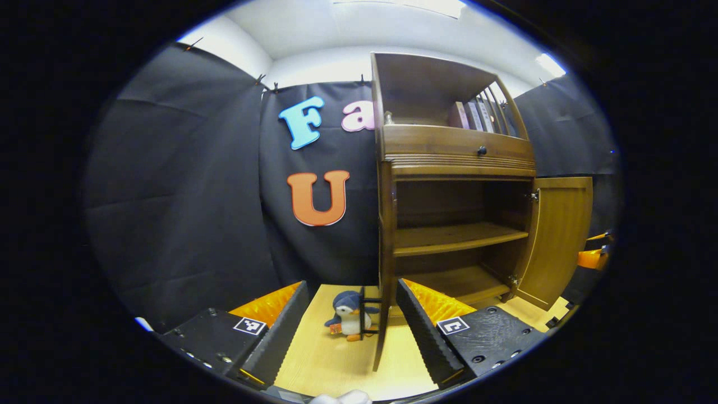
Compared with pixel (355, 298), is pixel (345, 167) closer to the camera? (Y/N)
=> N
How much distance lies between the small plush penguin at (349, 315) and pixel (443, 137), point to point, in metres? Roughly is fine.
=> 0.61
Depth estimate for pixel (212, 225), please. I need it in metres. Roughly is fine.
=> 0.52
what's the real distance pixel (212, 225) to pixel (355, 298)
I need it in metres. Roughly is fine.
=> 0.59
Compared with pixel (456, 119), is the small plush penguin at (349, 315) closer to the camera? (Y/N)
=> Y
